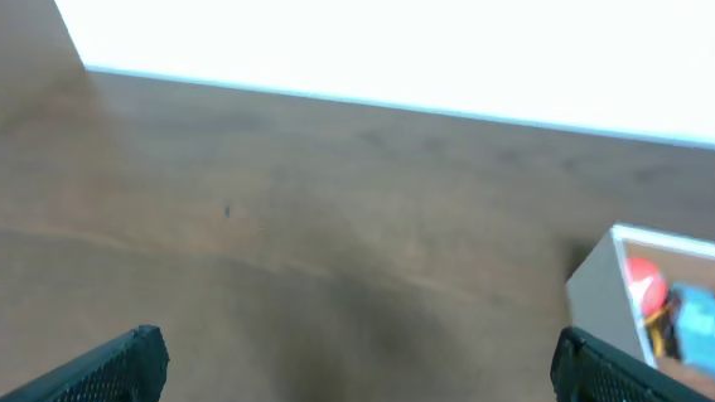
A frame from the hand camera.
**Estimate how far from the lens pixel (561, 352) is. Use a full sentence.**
Pixel (561, 352) sits 91 millimetres from the camera.

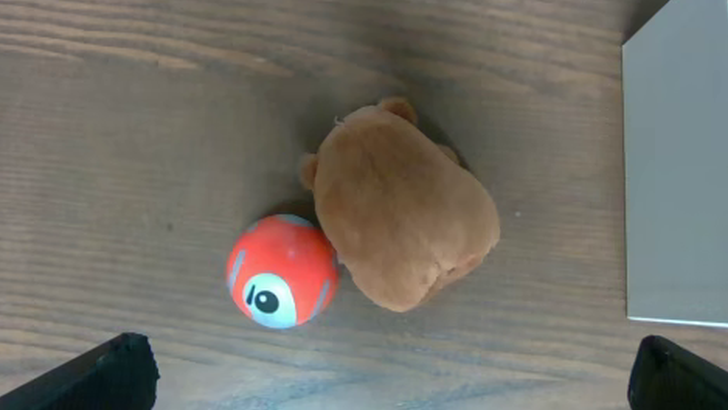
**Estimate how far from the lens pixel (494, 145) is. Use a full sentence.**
Pixel (494, 145) sits 323 millimetres from the camera.

